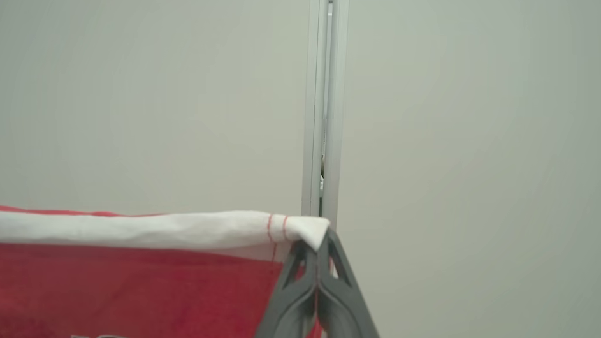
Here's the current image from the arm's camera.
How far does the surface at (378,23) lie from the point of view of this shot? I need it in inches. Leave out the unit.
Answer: 25.5
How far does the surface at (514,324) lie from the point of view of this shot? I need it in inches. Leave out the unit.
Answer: 21.5
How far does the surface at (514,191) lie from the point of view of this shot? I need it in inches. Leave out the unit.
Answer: 22.7
